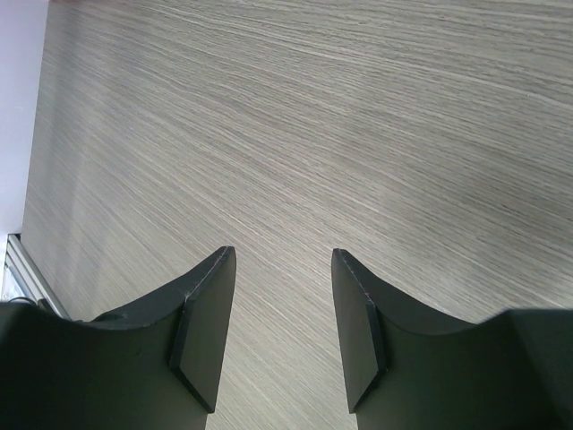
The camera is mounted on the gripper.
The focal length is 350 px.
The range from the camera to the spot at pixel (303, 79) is 279 mm.
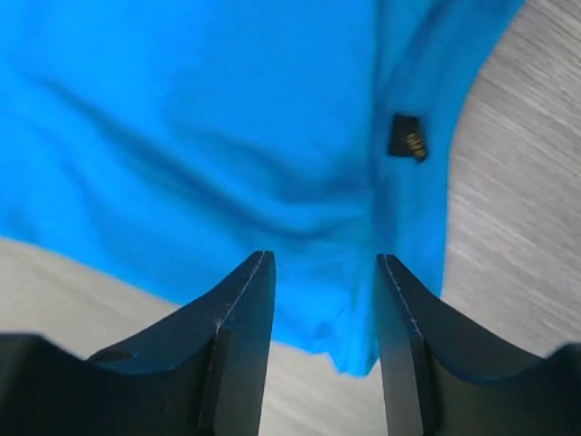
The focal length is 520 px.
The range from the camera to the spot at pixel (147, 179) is 225 mm.
